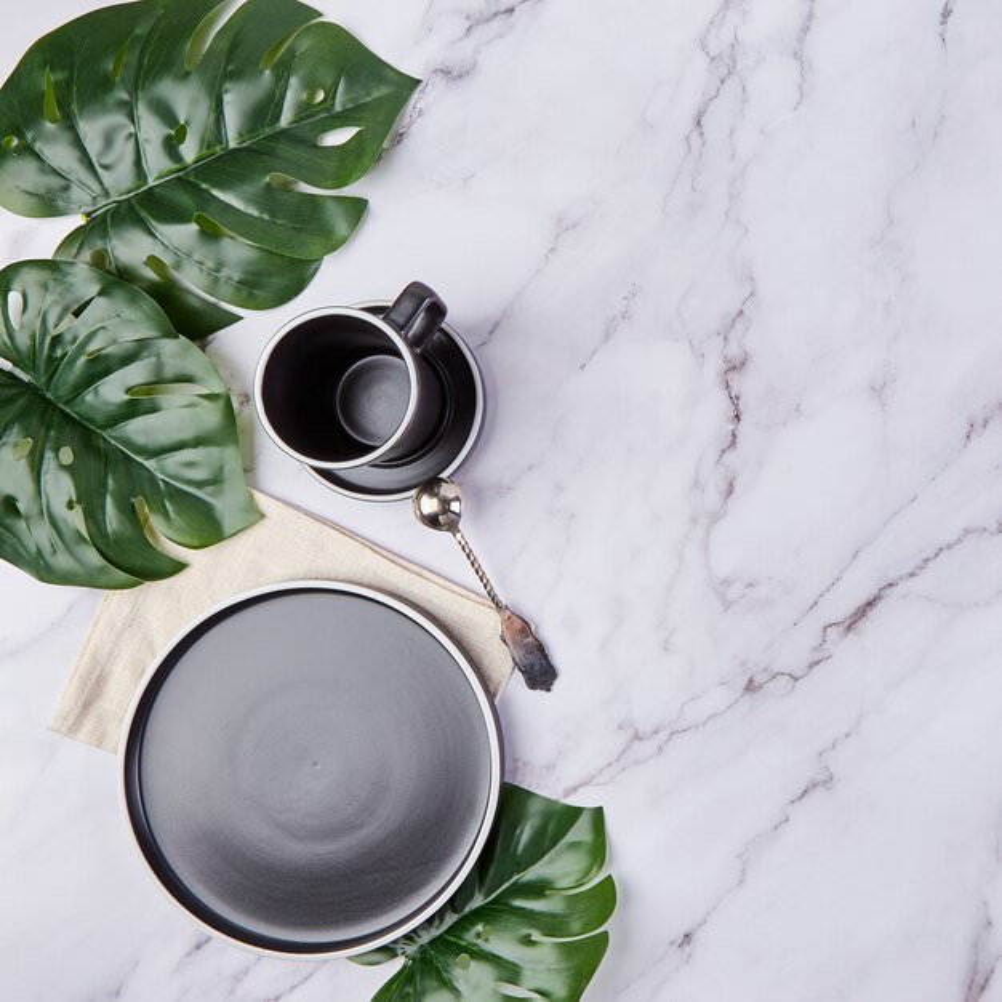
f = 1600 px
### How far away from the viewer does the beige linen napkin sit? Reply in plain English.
The range from the camera to the beige linen napkin is 91.0 cm.

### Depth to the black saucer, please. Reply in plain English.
From the viewpoint of this photo, the black saucer is 88.1 cm away.

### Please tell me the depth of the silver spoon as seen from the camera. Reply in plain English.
The z-distance from the camera to the silver spoon is 88.3 cm.

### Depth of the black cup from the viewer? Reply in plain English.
From where the picture was taken, the black cup is about 88.9 cm away.

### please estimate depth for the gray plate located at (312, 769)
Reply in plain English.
Relative to the camera, the gray plate located at (312, 769) sits at a depth of 89.6 cm.

